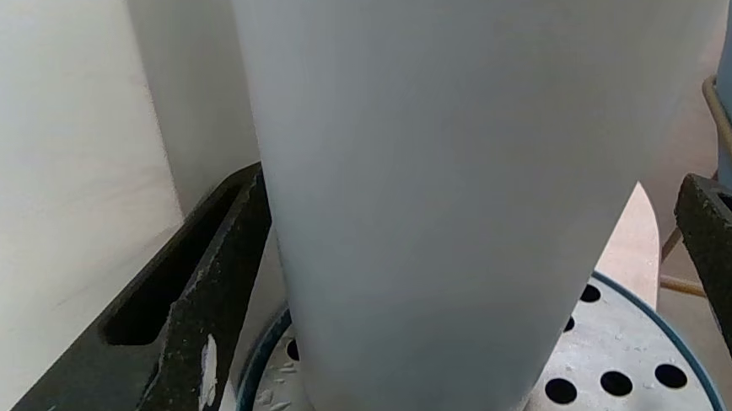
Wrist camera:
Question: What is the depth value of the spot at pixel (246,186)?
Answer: 11.9 cm.

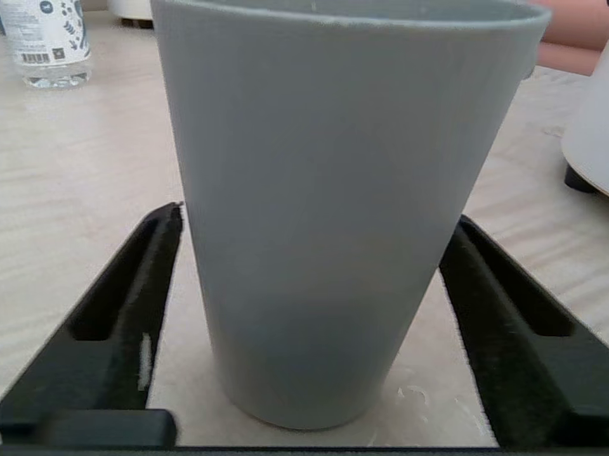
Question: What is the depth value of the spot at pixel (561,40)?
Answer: 105.0 cm.

